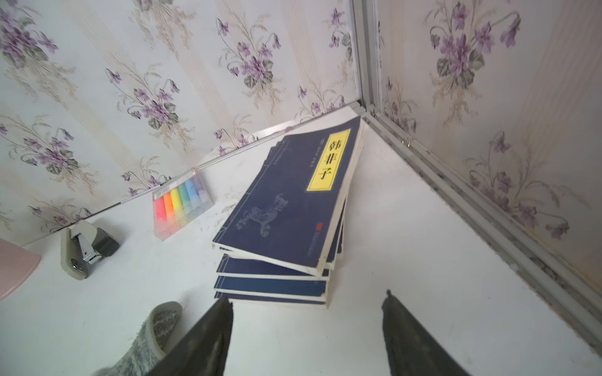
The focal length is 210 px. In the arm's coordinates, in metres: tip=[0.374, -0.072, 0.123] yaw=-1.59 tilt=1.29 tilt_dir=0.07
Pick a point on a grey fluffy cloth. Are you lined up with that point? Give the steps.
Grey fluffy cloth: pixel (145, 353)
Spot straight below the gripper: (342, 361)
Gap right in the picture ≈ -0.178 m
Gap up in the picture ≈ 0.008 m
Picture right, in the arm's axes = (cos(yaw), sin(yaw)) = (cos(-1.59), sin(-1.59)) = (-0.019, -1.000)
Picture up, in the arm's axes = (-sin(yaw), cos(yaw)) = (1.000, -0.019)
Move = gap right × picture right + gap up × picture up = -0.178 × (-0.019, -1.000) + 0.008 × (1.000, -0.019) = (0.011, 0.178) m
New position = tip + move = (0.374, -0.072) + (0.011, 0.178) = (0.385, 0.106) m
Distance to move = √(0.011² + 0.178²) = 0.178 m
Lined up (within 0.02 m)? 0.178 ≥ 0.02, so no
